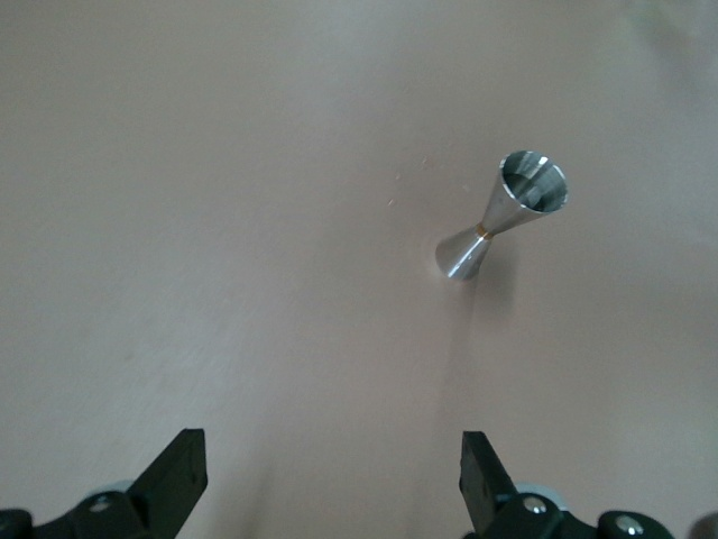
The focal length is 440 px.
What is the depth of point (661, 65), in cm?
57.4
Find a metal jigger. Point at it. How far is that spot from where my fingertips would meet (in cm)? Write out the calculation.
Where the fingertips would meet: pixel (335, 438), depth: about 16.4 cm
Metal jigger: pixel (530, 191), depth: about 29.6 cm
Ahead = object depth - fingertip depth = 29.6 - 16.4 = 13.2 cm
Right of the fingertips: about 12.4 cm
Down from the fingertips: about -11.9 cm
Total distance = sqrt(ahead^2 + right^2 + down^2) = sqrt(13.2^2 + 12.4^2 + (-11.9)^2) = 21.7 cm
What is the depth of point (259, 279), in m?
0.320
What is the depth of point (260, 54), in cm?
40.8
